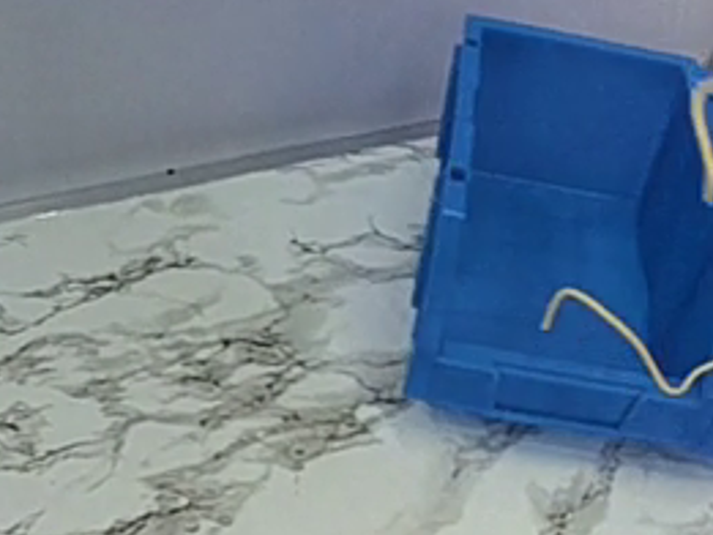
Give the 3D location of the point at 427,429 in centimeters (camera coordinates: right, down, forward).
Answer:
(3.6, 8.3, 46.5)

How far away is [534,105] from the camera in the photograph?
58.1cm

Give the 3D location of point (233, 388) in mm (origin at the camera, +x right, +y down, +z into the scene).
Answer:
(-62, 62, 467)

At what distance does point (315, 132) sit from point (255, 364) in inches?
8.88

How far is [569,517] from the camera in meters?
0.435

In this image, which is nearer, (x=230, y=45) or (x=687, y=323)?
(x=687, y=323)

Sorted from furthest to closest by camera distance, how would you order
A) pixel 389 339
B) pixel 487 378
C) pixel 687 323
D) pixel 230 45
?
pixel 230 45 > pixel 389 339 > pixel 687 323 > pixel 487 378

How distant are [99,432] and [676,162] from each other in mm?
359

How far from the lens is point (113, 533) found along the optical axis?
39.4 cm

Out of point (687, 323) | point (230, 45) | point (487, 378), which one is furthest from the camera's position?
point (230, 45)

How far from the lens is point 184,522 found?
0.405 m

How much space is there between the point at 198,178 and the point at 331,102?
0.382 feet

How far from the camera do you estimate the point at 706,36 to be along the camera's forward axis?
2.633 ft

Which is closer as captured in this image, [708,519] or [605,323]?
[708,519]

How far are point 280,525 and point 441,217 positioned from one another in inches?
6.23

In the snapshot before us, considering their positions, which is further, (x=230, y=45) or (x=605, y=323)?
(x=230, y=45)

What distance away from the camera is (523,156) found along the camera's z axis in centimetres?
60.7

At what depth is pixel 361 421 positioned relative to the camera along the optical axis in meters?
0.461

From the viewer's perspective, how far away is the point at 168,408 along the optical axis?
1.476ft

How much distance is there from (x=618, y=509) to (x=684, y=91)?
255 millimetres

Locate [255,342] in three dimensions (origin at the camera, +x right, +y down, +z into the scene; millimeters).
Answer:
(-54, 40, 491)

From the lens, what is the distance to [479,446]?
46.1 cm

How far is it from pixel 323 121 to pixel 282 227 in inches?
4.66
